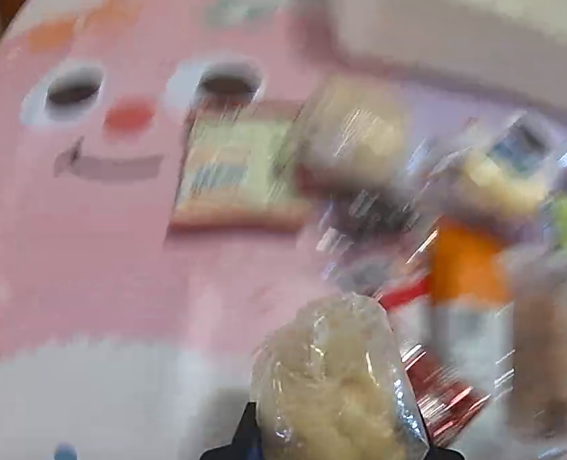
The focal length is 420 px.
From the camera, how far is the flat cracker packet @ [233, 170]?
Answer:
222 millimeters
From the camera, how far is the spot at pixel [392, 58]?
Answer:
305 millimeters
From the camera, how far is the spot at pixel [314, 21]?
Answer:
339 millimeters
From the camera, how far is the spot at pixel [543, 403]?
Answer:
160 millimeters
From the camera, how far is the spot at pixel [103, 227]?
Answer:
213 millimeters
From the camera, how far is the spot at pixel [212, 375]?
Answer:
181 millimeters
